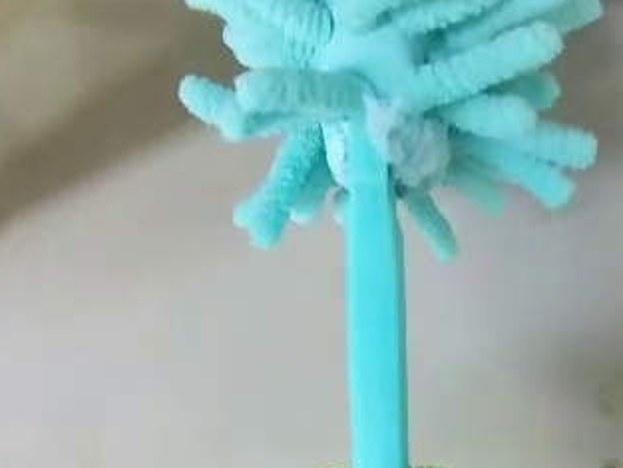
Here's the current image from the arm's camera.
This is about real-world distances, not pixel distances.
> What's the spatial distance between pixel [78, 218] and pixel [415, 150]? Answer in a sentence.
I get 25.2 centimeters.
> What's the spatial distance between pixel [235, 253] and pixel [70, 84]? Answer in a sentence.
I get 12.5 centimeters.
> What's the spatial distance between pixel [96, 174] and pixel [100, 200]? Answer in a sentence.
I get 1.2 centimeters.
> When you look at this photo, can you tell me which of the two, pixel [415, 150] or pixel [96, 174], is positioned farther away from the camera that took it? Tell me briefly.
Looks like pixel [96, 174].
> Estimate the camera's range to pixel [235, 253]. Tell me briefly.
Somewhere near 28.6 centimeters.
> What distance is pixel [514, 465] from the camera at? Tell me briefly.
23.3 centimeters or so.
